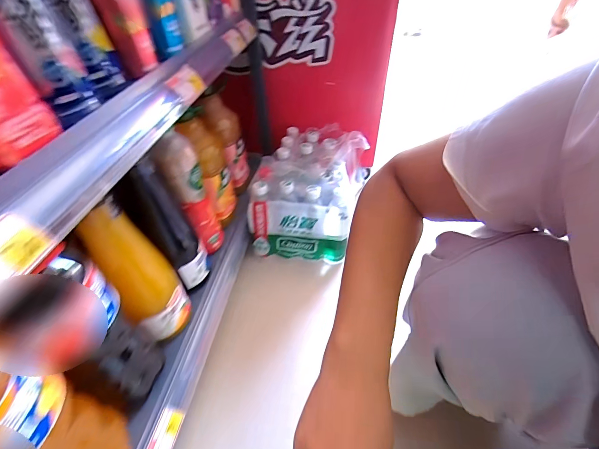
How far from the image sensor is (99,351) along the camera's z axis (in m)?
0.406

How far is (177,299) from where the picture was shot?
533 millimetres

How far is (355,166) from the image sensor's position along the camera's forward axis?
3.120ft

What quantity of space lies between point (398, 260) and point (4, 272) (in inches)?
12.98

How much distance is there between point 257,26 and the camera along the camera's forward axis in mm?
753

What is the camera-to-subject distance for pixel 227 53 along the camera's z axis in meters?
0.591

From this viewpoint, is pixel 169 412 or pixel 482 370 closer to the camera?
pixel 482 370

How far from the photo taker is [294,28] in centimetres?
75.6

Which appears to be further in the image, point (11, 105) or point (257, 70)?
point (257, 70)

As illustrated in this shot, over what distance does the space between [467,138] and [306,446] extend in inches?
10.94

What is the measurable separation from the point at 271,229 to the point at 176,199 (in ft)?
0.842

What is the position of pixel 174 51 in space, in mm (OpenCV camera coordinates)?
(-197, -273, 482)

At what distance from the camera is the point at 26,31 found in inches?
10.63

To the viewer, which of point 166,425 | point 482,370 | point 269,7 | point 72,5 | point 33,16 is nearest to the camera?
point 482,370

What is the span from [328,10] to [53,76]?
62.0cm

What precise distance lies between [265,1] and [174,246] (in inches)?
24.01

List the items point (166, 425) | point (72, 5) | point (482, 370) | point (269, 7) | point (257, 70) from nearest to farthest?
point (482, 370) → point (72, 5) → point (166, 425) → point (269, 7) → point (257, 70)

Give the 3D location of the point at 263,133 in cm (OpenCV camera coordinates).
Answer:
(-12.2, -30.8, 104.3)

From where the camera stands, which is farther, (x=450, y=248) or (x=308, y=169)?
(x=308, y=169)

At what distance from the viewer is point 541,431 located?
232 mm

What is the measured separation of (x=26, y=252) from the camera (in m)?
0.232

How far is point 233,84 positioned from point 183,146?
436 millimetres

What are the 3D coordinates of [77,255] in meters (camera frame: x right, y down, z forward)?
(-0.261, 0.036, 0.360)
